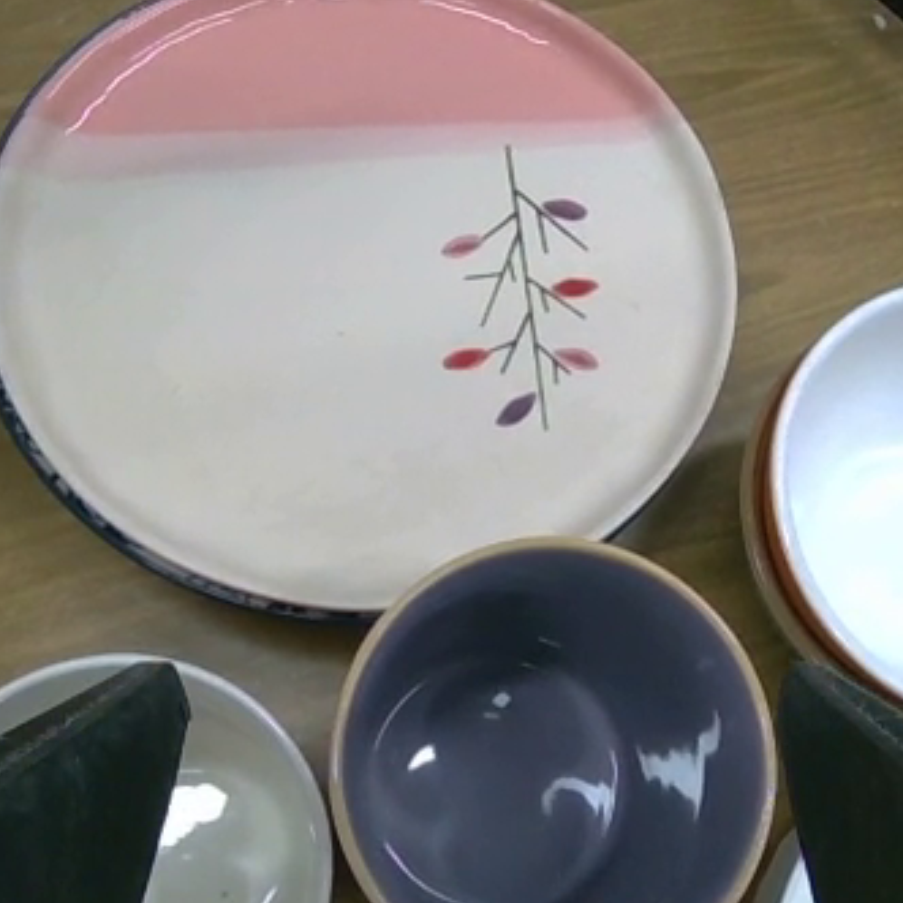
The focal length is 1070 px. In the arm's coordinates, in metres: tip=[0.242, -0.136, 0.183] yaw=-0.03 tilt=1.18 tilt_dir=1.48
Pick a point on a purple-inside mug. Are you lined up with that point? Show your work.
Purple-inside mug: at (553, 765)
Spot straight below the gripper: (423, 793)
Offset right in the picture ≈ 0.038 m
Offset up in the picture ≈ 0.009 m
Picture right, in the arm's axes = (cos(yaw), sin(yaw)) = (cos(-0.03), sin(-0.03)) = (1.000, -0.030)
Picture up, in the arm's axes = (-sin(yaw), cos(yaw)) = (0.030, 1.000)
Move = offset right * picture right + offset up * picture up = 0.038 * (1.000, -0.030) + 0.009 * (0.030, 1.000) = (0.038, 0.008) m
New position = tip + move = (0.242, -0.136) + (0.038, 0.008) = (0.280, -0.128) m
Length of the move = sqrt(0.038^2 + 0.008^2) = 0.039 m
Lined up (within 0.02 m)? 0.039 >= 0.02, so no
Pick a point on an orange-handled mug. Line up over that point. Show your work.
Orange-handled mug: at (205, 871)
Spot straight below the gripper: (423, 793)
Offset right in the picture ≈ -0.058 m
Offset up in the picture ≈ -0.022 m
Picture right, in the arm's axes = (cos(yaw), sin(yaw)) = (cos(-0.03), sin(-0.03)) = (1.000, -0.030)
Picture up, in the arm's axes = (-sin(yaw), cos(yaw)) = (0.030, 1.000)
Move = offset right * picture right + offset up * picture up = -0.058 * (1.000, -0.030) + (-0.022) * (0.030, 1.000) = (-0.059, -0.020) m
New position = tip + move = (0.242, -0.136) + (-0.059, -0.020) = (0.183, -0.156) m
Length of the move = sqrt((-0.059)^2 + (-0.020)^2) = 0.062 m
Lined up before the move (within 0.02 m)? 0.062 >= 0.02, so no
